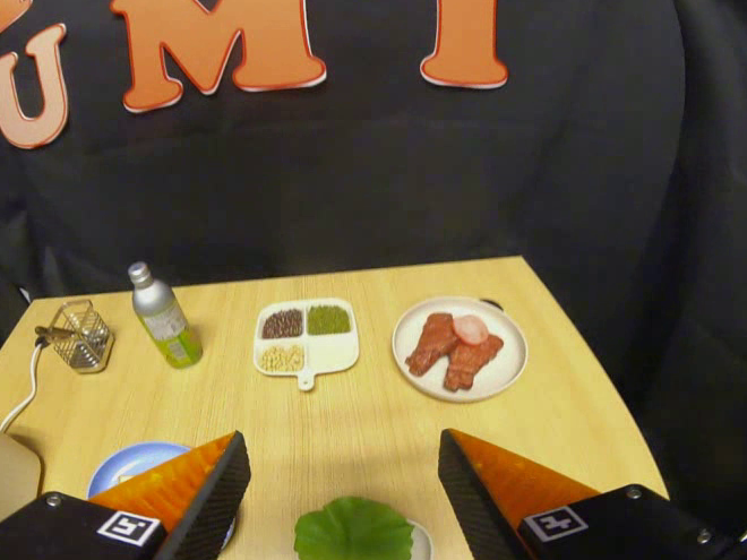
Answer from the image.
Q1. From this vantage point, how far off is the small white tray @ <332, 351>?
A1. The small white tray @ <332, 351> sits about 53.1cm away.

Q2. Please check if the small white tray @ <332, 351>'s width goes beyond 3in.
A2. Yep.

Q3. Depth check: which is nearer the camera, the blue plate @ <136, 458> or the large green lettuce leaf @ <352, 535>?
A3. It looks like the large green lettuce leaf is nearer.

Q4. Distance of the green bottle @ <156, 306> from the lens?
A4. Somewhere near 44.6cm.

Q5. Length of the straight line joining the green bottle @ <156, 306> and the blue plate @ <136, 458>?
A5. My estimate is 23.4cm.

